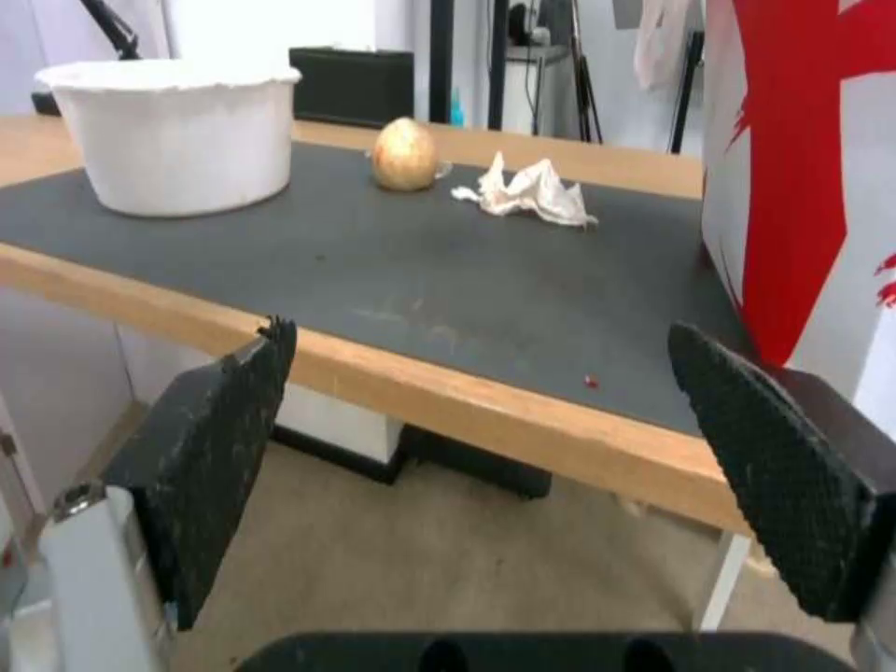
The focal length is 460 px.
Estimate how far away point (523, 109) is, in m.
2.012
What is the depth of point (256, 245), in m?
0.401
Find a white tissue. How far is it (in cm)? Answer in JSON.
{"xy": [537, 189], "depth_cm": 48.1}
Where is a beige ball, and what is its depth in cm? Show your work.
Location: (402, 157)
Opposite edges: (371, 154), (436, 154)
Apparent size = 436 - 371 = 65 px
Real size ≈ 7.4 cm
Distance from the camera = focal length × real size / apparent size = 460 × 7.4 / 65 = 52.4 cm
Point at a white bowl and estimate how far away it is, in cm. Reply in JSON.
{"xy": [178, 138], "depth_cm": 40.6}
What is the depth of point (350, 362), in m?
0.291
